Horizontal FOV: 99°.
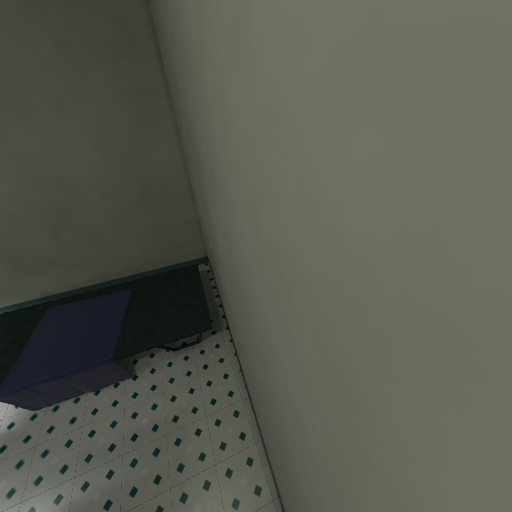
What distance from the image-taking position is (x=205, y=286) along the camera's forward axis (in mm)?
2199

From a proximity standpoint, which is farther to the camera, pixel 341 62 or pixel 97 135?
pixel 97 135

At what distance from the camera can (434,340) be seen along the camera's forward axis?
3.28 inches

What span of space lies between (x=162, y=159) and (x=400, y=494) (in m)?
1.949

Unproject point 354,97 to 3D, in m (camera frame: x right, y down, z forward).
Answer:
(0.041, -0.065, 0.090)

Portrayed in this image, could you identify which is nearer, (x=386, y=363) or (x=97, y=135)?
(x=386, y=363)

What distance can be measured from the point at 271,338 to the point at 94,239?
2087 millimetres

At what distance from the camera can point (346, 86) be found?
0.304 feet

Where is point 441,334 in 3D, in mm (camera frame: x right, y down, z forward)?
(68, 29, 80)

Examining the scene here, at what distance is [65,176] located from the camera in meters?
1.534

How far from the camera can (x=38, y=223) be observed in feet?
5.434

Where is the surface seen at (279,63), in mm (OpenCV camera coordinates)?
(15, -120, 136)

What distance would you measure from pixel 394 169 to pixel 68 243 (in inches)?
93.42

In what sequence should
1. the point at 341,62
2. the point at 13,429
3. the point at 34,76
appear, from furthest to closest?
the point at 13,429 > the point at 34,76 > the point at 341,62

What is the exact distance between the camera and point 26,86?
1221 mm

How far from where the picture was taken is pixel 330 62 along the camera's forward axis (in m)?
0.098

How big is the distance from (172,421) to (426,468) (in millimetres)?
1694

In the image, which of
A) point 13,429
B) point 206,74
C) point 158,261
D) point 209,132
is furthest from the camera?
point 158,261

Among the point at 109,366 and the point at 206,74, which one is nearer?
the point at 206,74

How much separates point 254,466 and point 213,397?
1.427 ft

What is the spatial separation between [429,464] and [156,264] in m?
2.413

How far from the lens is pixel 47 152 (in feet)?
4.668

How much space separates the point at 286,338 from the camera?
0.902 ft
